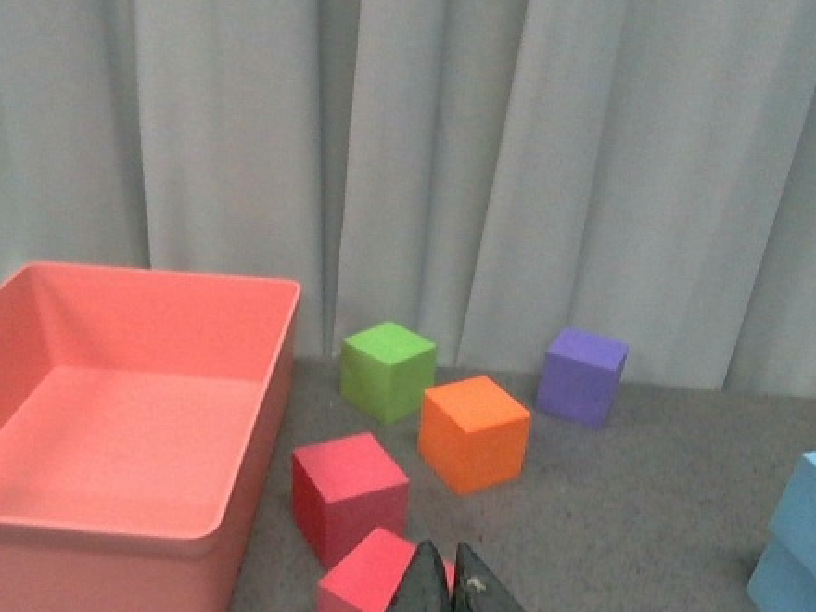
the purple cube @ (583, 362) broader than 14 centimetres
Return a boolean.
False

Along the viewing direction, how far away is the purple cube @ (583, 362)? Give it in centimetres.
63.8 centimetres.

